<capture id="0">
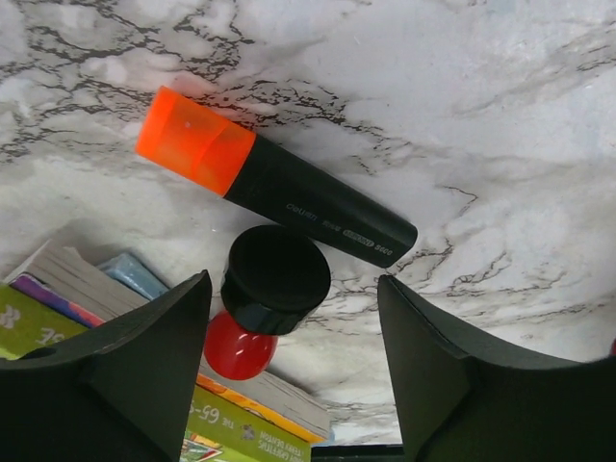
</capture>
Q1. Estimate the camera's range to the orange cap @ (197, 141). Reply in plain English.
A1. The depth at the orange cap @ (197, 141) is 118 millimetres.

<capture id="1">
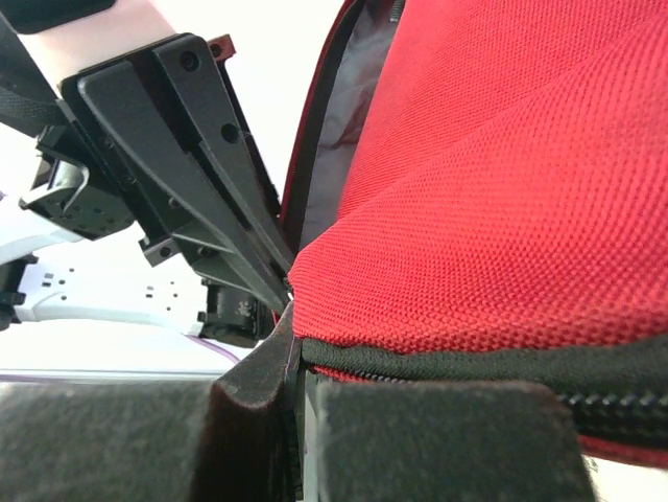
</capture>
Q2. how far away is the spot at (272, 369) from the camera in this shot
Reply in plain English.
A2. From the viewpoint of this photo, the spot at (272, 369) is 83 millimetres away.

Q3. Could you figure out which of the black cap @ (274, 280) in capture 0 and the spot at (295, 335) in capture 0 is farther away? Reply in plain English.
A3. When the black cap @ (274, 280) in capture 0 and the spot at (295, 335) in capture 0 are compared by camera distance, the farther is the spot at (295, 335) in capture 0.

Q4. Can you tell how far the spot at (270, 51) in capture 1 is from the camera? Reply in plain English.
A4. The photo places the spot at (270, 51) in capture 1 at a depth of 752 millimetres.

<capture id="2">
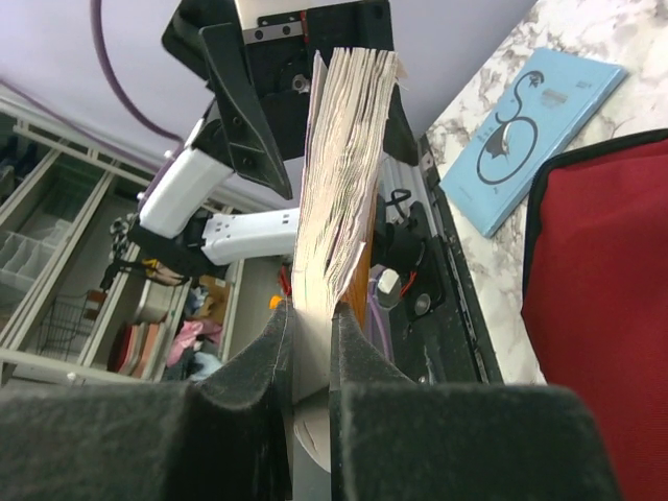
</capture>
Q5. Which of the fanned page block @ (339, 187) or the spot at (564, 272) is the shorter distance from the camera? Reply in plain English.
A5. From the camera's viewpoint, the closer of the fanned page block @ (339, 187) and the spot at (564, 272) is the fanned page block @ (339, 187).

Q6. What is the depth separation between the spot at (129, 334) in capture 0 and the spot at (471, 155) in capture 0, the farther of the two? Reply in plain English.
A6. Seen from the camera, the spot at (471, 155) in capture 0 lies further off than the spot at (129, 334) in capture 0 by about 46 millimetres.

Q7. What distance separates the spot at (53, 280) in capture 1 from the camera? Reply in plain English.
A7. Seen from the camera, the spot at (53, 280) in capture 1 lies at a depth of 445 millimetres.

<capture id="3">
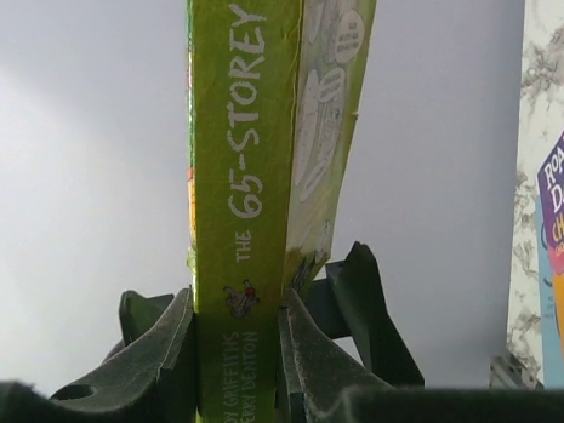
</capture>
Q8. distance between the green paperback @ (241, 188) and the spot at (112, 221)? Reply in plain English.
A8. The real-world distance between the green paperback @ (241, 188) and the spot at (112, 221) is approximately 708 millimetres.

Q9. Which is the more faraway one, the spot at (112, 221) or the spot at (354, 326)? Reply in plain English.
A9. Checking the spot at (112, 221) against the spot at (354, 326), the farther from the camera turns out to be the spot at (112, 221).

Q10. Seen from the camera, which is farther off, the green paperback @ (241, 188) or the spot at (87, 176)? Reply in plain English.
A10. Of the pair the green paperback @ (241, 188) and the spot at (87, 176), the one farther out is the spot at (87, 176).

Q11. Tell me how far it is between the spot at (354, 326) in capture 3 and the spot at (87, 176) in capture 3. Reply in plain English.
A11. distance from the spot at (354, 326) in capture 3 to the spot at (87, 176) in capture 3 is roughly 663 millimetres

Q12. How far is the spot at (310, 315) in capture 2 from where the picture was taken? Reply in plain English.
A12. The camera is separated from the spot at (310, 315) in capture 2 by 130 millimetres.

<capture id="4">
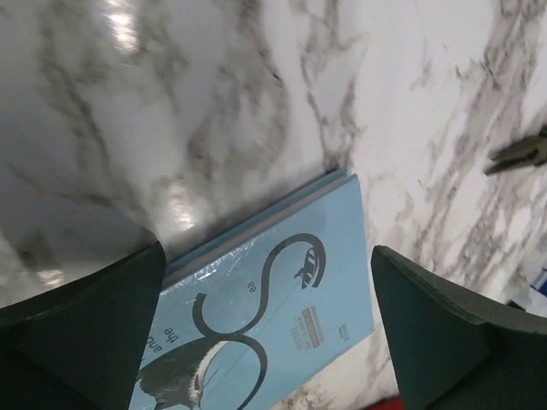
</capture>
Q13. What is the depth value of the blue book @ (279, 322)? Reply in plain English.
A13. Measured from the camera, the blue book @ (279, 322) is 193 millimetres away.

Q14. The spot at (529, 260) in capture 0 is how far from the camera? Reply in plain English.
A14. Seen from the camera, the spot at (529, 260) in capture 0 lies at a depth of 165 millimetres.

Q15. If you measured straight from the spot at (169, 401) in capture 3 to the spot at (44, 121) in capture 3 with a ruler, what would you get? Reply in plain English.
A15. The vector from the spot at (169, 401) in capture 3 to the spot at (44, 121) in capture 3 has a length of 817 millimetres.

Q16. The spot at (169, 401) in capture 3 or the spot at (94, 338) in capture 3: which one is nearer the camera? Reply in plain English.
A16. Comparing the spot at (169, 401) in capture 3 with the spot at (94, 338) in capture 3, the nearer to the camera is the spot at (169, 401) in capture 3.

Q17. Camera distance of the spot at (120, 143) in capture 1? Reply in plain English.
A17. The spot at (120, 143) in capture 1 lies at roughly 154 millimetres from the camera.

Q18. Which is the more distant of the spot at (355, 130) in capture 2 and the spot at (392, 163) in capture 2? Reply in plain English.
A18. Of the spot at (355, 130) in capture 2 and the spot at (392, 163) in capture 2, the more remote from the camera is the spot at (392, 163) in capture 2.

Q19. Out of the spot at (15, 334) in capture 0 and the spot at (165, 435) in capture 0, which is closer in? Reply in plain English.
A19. Of the spot at (15, 334) in capture 0 and the spot at (165, 435) in capture 0, the shallower in depth is the spot at (165, 435) in capture 0.

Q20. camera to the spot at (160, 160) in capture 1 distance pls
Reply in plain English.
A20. The spot at (160, 160) in capture 1 lies at roughly 160 millimetres from the camera.

